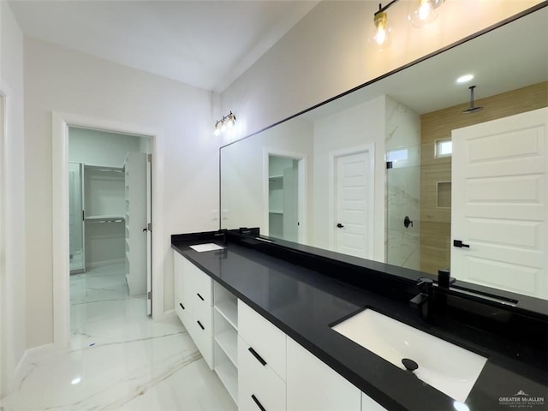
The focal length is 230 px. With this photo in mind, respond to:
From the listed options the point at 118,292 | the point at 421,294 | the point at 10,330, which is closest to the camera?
the point at 421,294

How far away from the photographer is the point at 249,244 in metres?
2.27

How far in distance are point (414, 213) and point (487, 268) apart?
343mm

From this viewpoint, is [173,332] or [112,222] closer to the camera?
[173,332]

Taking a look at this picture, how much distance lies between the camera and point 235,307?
1.57m

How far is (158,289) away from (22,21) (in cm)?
251

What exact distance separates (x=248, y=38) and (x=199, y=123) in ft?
3.76

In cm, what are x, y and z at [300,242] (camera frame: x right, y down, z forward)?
(22, 30, 180)

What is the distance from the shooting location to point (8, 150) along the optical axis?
1546mm

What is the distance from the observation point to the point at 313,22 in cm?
155

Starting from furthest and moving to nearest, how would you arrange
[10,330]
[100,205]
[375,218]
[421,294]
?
[100,205] > [10,330] > [375,218] > [421,294]

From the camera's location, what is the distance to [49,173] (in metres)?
1.92

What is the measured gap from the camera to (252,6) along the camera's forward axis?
1547 millimetres

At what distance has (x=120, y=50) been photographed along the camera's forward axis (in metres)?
2.03

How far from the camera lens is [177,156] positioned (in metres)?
2.55

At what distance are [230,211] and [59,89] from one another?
1.87 meters

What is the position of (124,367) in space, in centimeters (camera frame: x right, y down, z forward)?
(-118, 128, 179)

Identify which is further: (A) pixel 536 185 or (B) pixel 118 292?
(B) pixel 118 292

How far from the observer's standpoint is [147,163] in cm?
254

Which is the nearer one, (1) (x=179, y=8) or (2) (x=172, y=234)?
(1) (x=179, y=8)

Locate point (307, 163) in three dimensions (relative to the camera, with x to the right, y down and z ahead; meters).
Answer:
(0.25, -0.31, 1.70)

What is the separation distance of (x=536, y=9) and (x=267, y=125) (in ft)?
5.26

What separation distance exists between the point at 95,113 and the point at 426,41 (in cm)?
261
